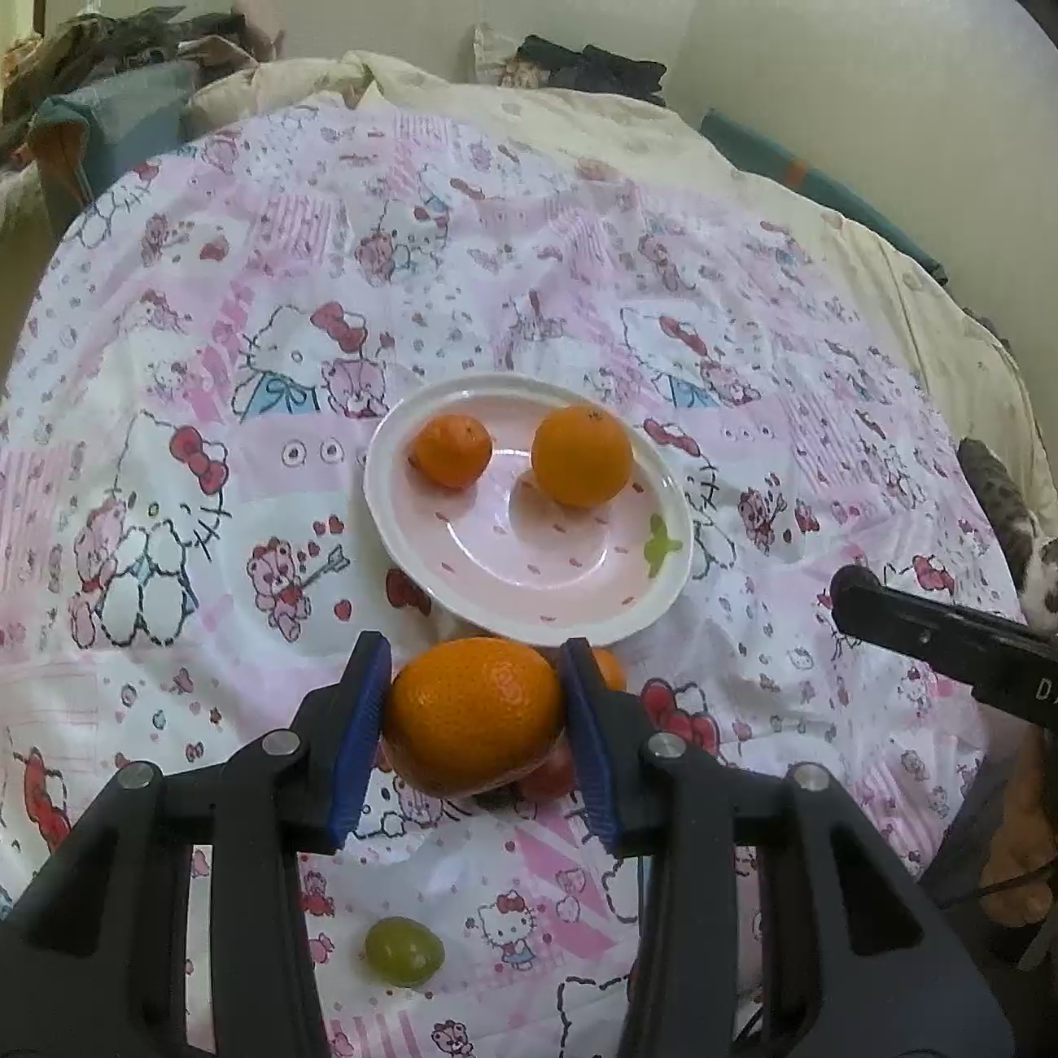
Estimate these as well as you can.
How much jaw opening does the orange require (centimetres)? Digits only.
6.3

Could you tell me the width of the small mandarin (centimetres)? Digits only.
4.5

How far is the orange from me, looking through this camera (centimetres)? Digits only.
28.4

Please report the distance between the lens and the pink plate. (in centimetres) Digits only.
25.3

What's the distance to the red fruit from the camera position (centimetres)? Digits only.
19.8

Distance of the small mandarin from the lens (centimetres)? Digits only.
28.0

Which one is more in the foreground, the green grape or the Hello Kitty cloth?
green grape

